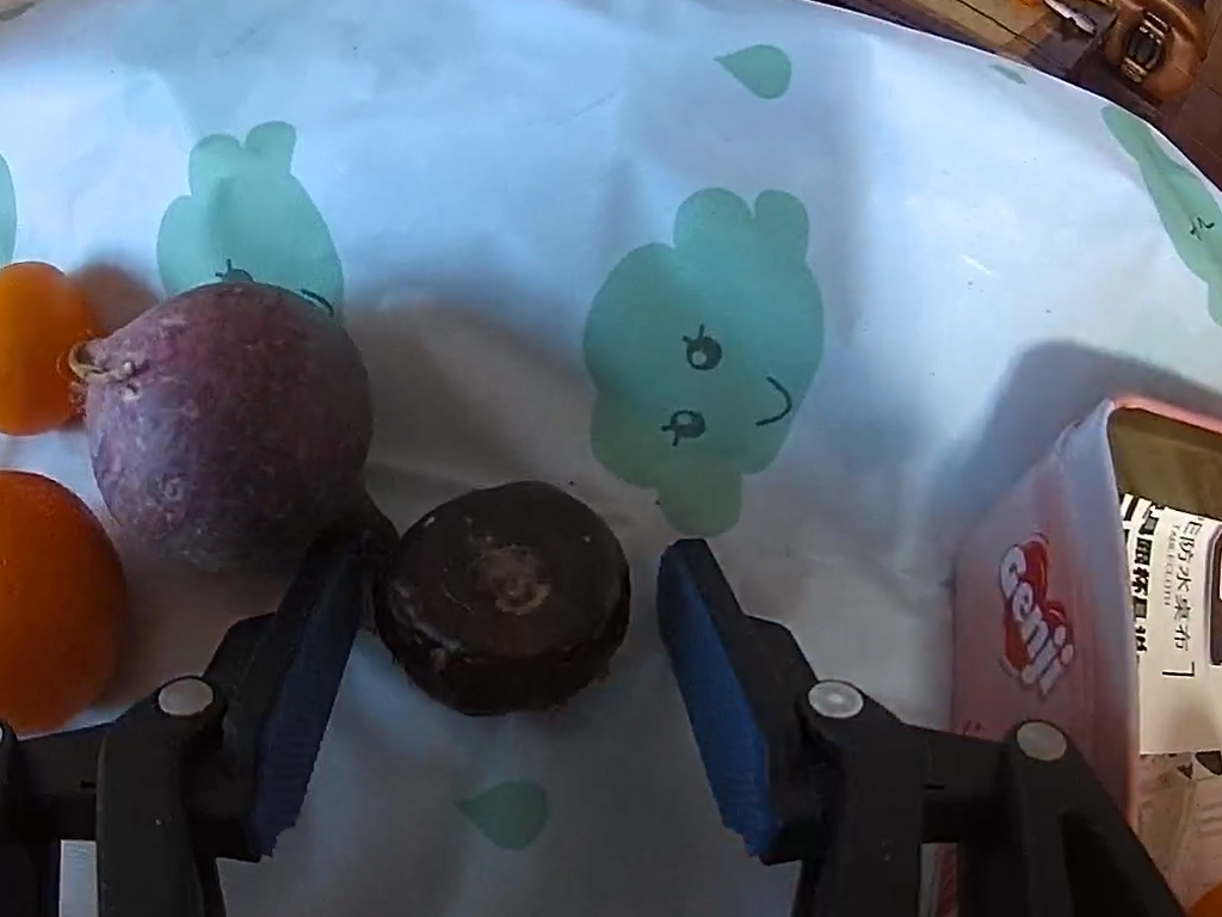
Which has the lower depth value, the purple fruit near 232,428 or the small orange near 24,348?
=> purple fruit
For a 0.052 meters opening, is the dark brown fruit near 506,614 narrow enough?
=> Yes.
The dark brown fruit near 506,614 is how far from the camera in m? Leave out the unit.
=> 0.099
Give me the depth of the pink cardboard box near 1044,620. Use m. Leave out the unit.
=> 0.085
